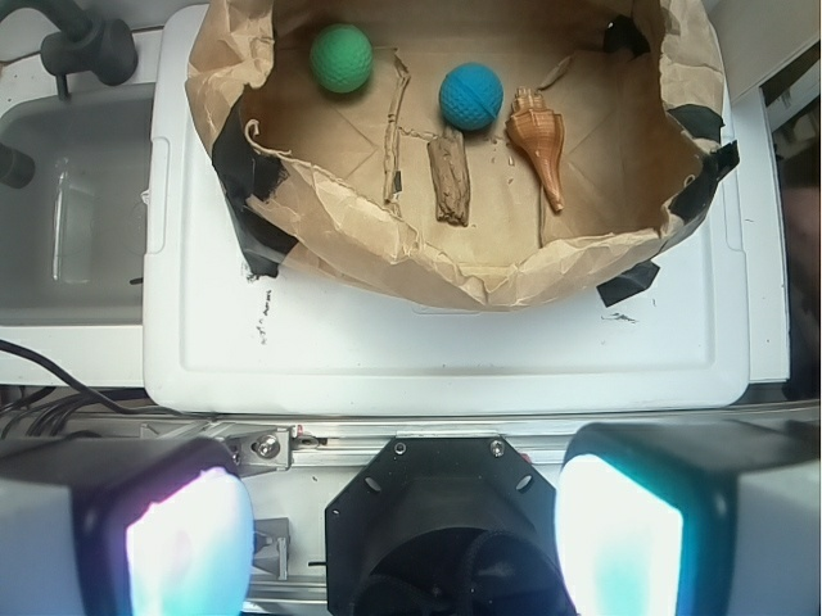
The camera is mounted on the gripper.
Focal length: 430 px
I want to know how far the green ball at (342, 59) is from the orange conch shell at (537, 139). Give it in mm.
133 mm

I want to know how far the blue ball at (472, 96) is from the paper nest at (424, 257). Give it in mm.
149 mm

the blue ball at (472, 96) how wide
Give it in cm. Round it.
4 cm

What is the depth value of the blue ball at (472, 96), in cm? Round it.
26 cm

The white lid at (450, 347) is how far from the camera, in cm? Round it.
28 cm

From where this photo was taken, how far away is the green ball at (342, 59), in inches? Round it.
10 in

